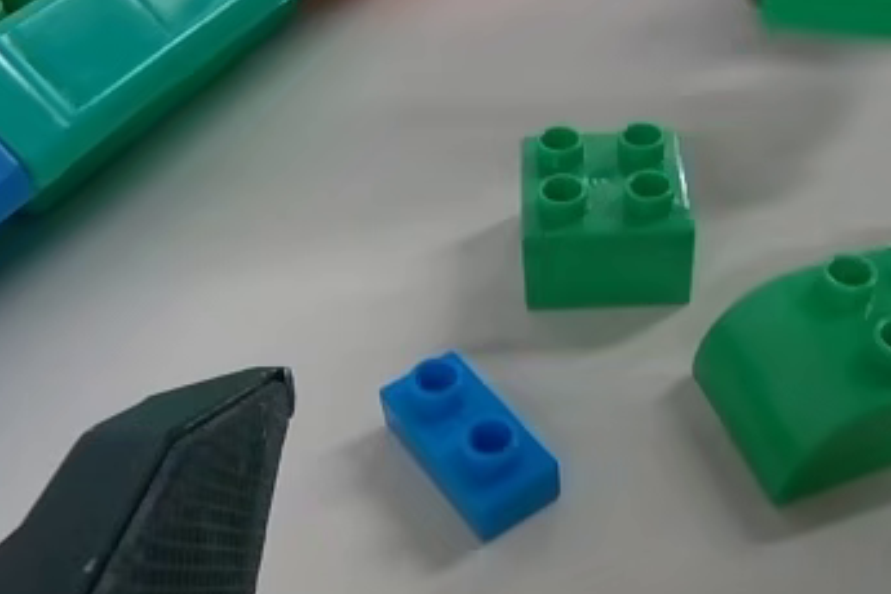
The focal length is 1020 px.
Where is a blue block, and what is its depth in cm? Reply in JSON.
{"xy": [471, 445], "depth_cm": 15.7}
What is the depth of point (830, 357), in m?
0.161
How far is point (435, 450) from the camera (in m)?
0.162
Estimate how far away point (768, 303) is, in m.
0.171
